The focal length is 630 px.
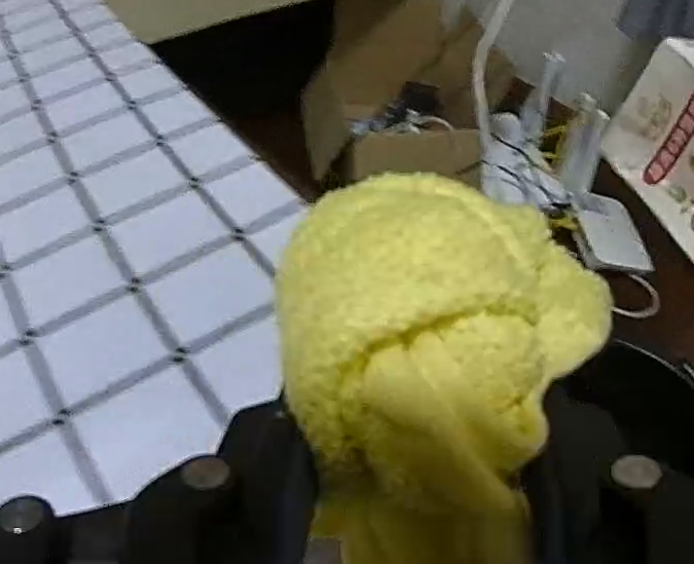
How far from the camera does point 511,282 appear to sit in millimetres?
90

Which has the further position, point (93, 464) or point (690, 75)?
point (93, 464)

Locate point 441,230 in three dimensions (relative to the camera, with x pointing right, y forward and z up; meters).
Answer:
(0.014, 0.092, 0.008)

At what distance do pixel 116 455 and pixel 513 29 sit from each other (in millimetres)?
1030

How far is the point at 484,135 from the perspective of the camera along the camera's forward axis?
0.599 meters

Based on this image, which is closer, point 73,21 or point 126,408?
point 126,408

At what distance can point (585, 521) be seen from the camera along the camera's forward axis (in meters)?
0.074

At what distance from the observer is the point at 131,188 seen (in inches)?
10.32

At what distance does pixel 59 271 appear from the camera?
0.228 m

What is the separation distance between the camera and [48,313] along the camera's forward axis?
215mm

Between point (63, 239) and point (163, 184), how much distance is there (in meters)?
0.051

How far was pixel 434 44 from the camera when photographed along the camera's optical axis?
1.027 metres

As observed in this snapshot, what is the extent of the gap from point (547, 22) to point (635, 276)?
1.478 ft

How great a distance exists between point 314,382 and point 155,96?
0.875 feet

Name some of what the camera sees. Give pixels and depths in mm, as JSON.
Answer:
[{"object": "crumpled yellow terry cloth", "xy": [437, 311], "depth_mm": 84}]

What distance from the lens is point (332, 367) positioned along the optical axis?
0.276ft

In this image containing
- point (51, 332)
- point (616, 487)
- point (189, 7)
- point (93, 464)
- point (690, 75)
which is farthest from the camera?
point (189, 7)

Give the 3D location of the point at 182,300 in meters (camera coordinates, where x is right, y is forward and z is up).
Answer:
(-0.059, 0.221, -0.008)
